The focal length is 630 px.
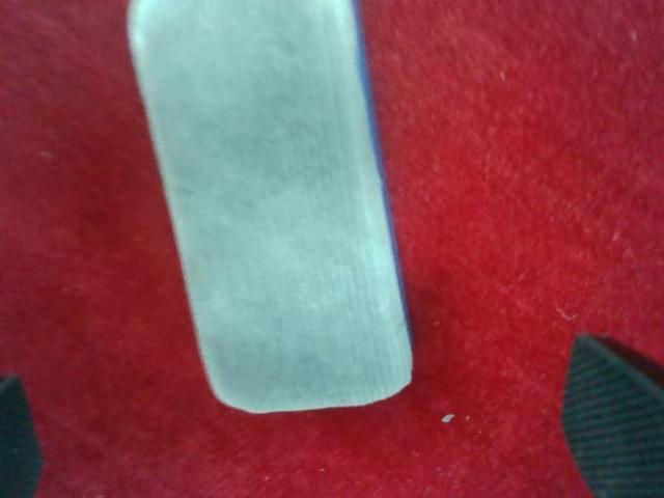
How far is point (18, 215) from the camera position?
206mm

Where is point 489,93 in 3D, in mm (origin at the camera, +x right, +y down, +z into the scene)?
(38, -43, 164)

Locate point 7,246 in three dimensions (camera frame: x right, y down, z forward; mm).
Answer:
(-108, -5, 210)

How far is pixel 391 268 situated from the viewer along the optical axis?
0.523 ft

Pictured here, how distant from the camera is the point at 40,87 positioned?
192 millimetres

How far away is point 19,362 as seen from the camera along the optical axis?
0.731ft

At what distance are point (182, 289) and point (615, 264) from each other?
0.414ft

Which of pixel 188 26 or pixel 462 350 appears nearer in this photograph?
pixel 188 26

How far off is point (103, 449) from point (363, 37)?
16.4cm

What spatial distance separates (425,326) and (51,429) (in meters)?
0.140

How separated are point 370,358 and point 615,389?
0.228 feet

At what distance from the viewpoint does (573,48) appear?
157 millimetres

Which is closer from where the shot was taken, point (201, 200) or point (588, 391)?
point (588, 391)

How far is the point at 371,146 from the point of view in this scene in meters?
0.152

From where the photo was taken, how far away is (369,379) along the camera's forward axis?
0.164 metres

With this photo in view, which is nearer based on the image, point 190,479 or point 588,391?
point 588,391

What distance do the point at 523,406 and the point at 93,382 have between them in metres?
0.140

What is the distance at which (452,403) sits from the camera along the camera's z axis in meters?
0.190

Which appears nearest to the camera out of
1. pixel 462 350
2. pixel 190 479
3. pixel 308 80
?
pixel 308 80

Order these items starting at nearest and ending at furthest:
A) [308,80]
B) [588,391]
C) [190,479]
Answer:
[588,391] → [308,80] → [190,479]

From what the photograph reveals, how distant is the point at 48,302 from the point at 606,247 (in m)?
0.173

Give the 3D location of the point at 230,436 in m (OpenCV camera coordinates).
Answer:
(-0.036, 0.057, 0.212)

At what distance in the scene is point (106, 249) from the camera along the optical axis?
0.202 m
